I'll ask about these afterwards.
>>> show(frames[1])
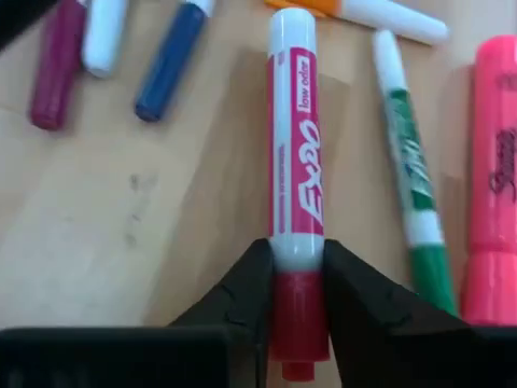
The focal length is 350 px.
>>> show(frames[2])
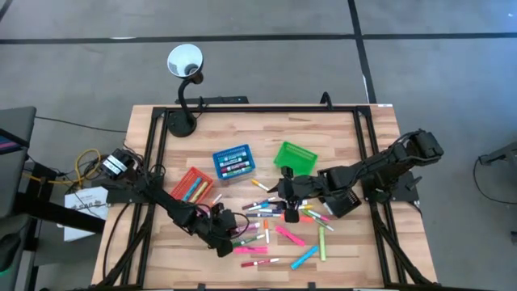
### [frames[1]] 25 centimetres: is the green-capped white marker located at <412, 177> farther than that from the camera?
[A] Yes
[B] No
B

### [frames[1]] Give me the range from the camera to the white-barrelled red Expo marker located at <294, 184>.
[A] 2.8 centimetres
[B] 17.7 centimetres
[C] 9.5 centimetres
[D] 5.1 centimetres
C

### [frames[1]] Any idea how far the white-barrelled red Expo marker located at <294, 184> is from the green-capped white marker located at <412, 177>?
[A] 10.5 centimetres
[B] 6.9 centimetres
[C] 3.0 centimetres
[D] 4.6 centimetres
D

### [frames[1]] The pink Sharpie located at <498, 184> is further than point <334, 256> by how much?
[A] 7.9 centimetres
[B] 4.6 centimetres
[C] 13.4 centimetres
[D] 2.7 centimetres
D

